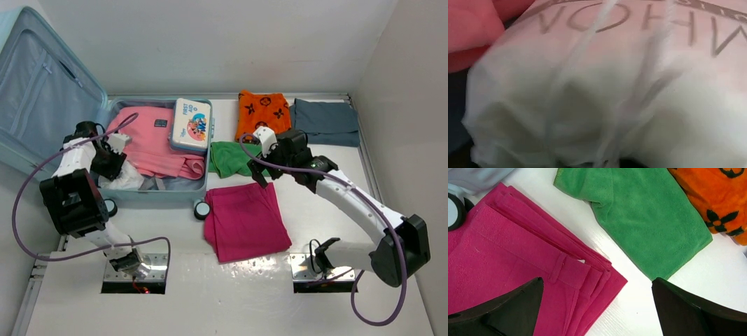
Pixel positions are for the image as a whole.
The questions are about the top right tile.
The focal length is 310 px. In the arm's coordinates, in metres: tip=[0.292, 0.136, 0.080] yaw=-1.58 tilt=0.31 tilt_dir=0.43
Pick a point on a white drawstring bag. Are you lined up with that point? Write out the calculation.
White drawstring bag: at (643, 93)
Spot straight below the gripper: (552, 132)
Gap right in the picture ≈ 0.033 m
Gap up in the picture ≈ 0.054 m
Picture right, in the arm's axes = (cos(yaw), sin(yaw)) = (cos(-1.58), sin(-1.58)) = (-0.009, -1.000)
Picture up, in the arm's axes = (-sin(yaw), cos(yaw)) = (1.000, -0.009)
Move = gap right × picture right + gap up × picture up = 0.033 × (-0.009, -1.000) + 0.054 × (1.000, -0.009) = (0.054, -0.033) m
Target = tip + move = (0.292, 0.136) + (0.054, -0.033) = (0.346, 0.103) m
Distance to move = √(0.054² + (-0.033)²) = 0.063 m
Lined up (within 0.02 m)? 0.063 ≥ 0.02, so no
